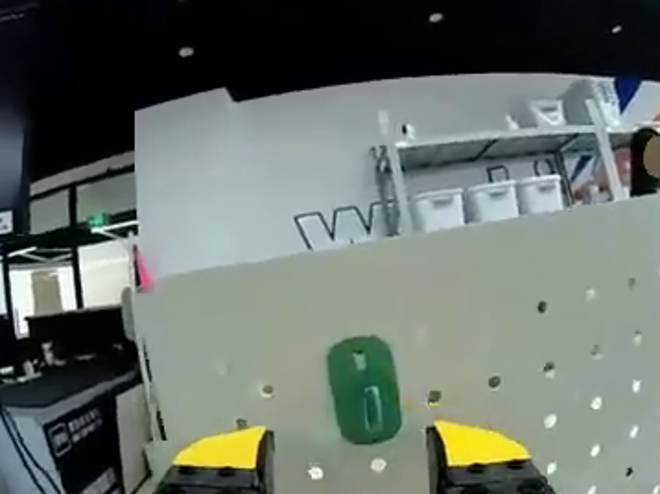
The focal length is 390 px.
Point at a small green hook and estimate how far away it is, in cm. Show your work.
Pixel: (364, 389)
Edges: (332, 395), (396, 384)
Apparent size = sqrt((396 - 332)^2 + (395 - 384)^2) = 65 px
Physical size ≈ 2.5 cm
Distance from the camera = focal length * physical size / apparent size = 390 * 2.5 / 65 = 15.0 cm
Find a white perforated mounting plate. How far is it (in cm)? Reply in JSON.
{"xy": [618, 345], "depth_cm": 14.2}
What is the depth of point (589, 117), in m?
2.266
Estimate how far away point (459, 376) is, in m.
0.142
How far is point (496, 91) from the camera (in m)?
2.862
